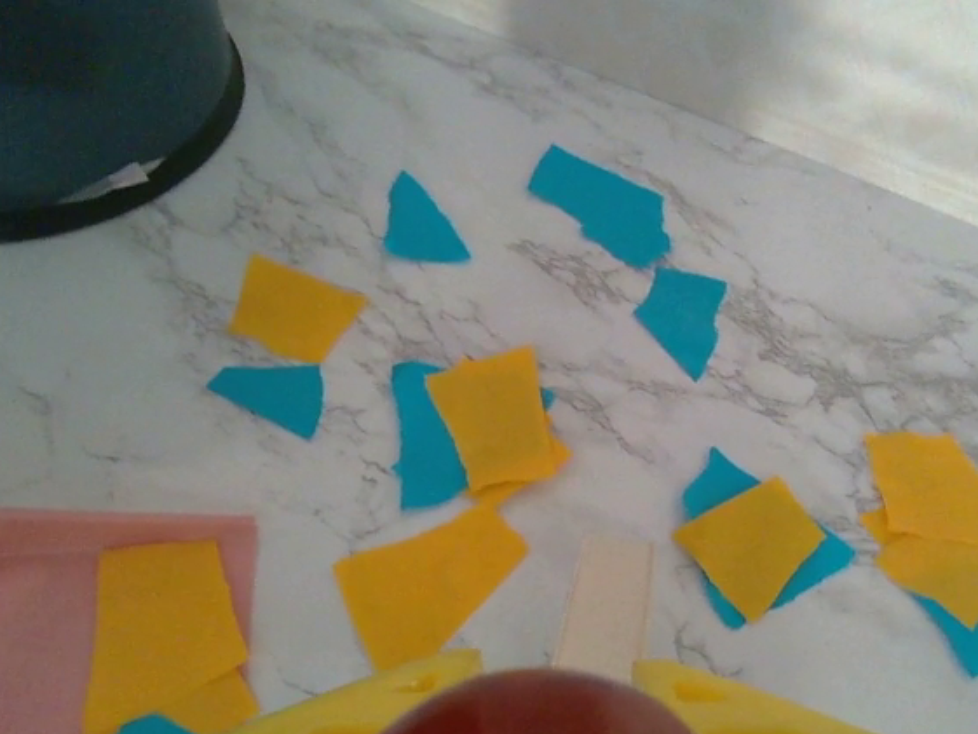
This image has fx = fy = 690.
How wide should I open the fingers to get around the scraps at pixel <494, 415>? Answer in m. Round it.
I'd put it at 0.04 meters.
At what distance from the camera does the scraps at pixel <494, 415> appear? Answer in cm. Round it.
The depth is 31 centimeters.
